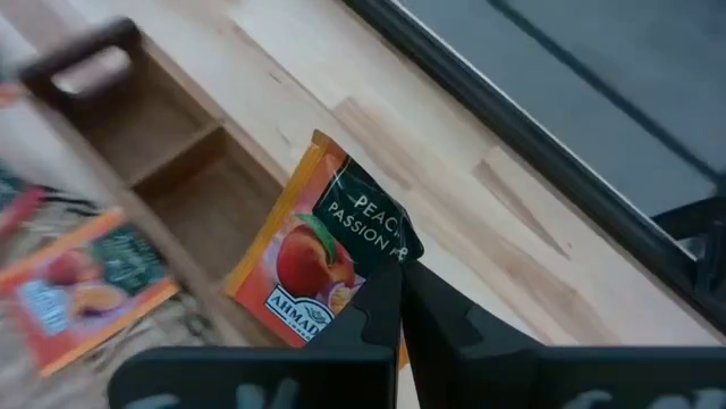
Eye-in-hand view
Operator: What depth does the camera see the spot at (287, 23) at?
[A] 0.179 meters
[B] 0.321 meters
Robot: B
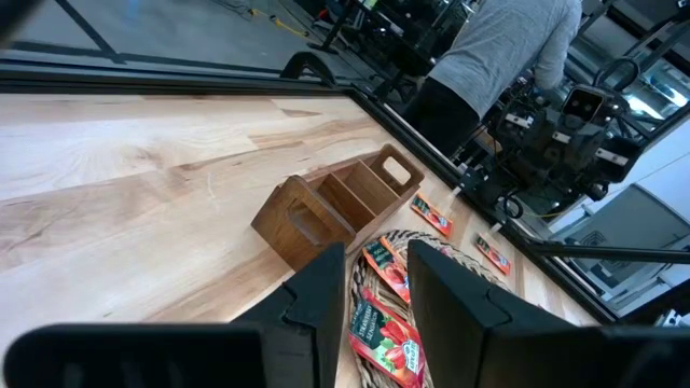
Operator: What depth does the camera see the spot at (464, 277) at?
[A] 0.078 meters
[B] 0.168 meters
Robot: A
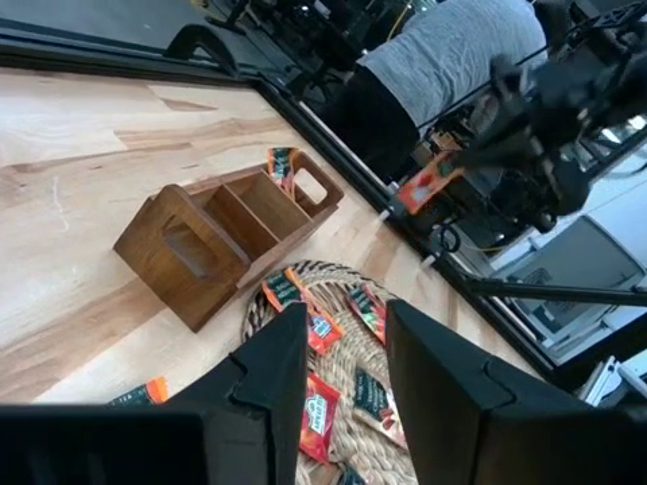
Operator: What depth does the camera see the spot at (136, 178) at?
[A] 1.376 meters
[B] 0.349 meters
[C] 0.693 meters
Robot: B
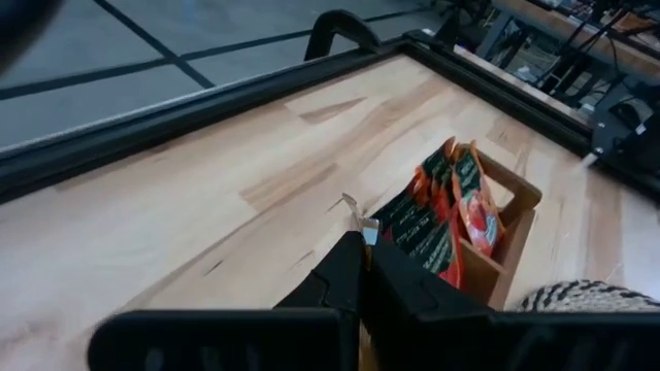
Operator: What depth does the camera see the spot at (526, 125) at?
[A] 0.237 meters
[B] 1.908 meters
[C] 0.475 meters
[D] 0.952 meters
Robot: C
